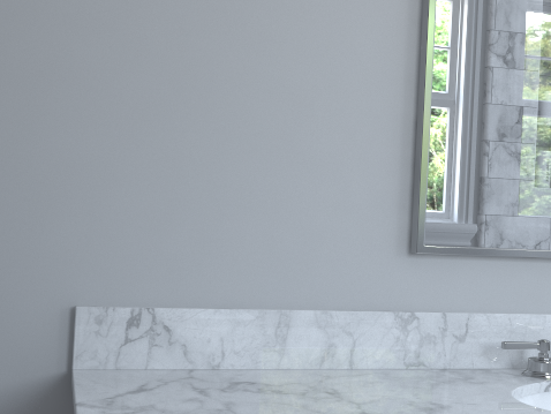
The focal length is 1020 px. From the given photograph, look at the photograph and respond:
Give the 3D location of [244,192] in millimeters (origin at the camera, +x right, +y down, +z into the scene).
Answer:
(-55, -28, 1899)

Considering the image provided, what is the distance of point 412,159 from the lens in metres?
1.96

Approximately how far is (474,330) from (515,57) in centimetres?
54

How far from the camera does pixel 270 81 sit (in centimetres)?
191

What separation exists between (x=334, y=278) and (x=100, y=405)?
22.3 inches

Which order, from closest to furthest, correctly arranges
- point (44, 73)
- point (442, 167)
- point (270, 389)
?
1. point (270, 389)
2. point (44, 73)
3. point (442, 167)

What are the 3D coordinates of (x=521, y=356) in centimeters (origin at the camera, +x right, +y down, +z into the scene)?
(49, 30, 200)

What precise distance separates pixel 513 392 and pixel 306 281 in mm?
437

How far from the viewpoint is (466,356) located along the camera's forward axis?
1.97 m

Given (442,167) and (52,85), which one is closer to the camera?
(52,85)

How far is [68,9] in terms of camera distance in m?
1.83

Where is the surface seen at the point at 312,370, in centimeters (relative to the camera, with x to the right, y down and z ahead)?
(7, 30, 190)

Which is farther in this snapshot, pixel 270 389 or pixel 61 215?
pixel 61 215

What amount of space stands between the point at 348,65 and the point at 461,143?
0.27 metres

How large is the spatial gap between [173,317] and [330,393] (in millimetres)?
344

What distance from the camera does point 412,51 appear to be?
77.2 inches

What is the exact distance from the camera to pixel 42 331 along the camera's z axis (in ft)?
6.01

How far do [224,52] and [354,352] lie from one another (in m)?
0.61

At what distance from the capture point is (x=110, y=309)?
1.83 metres

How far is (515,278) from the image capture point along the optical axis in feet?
6.60

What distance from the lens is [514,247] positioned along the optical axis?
1.98 meters

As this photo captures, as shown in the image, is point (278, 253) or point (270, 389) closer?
point (270, 389)

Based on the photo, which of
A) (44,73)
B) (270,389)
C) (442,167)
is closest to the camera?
(270,389)
